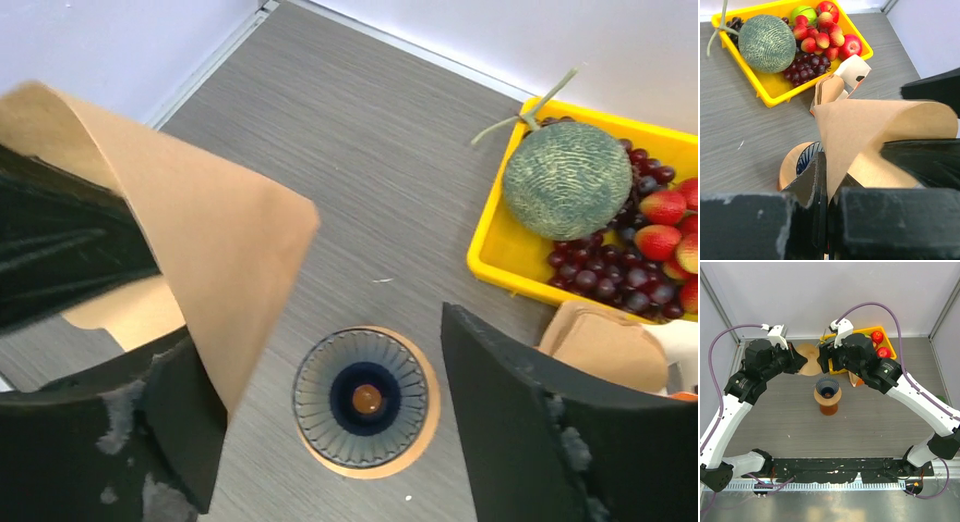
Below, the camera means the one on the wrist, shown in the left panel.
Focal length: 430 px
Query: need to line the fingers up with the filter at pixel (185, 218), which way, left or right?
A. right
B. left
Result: B
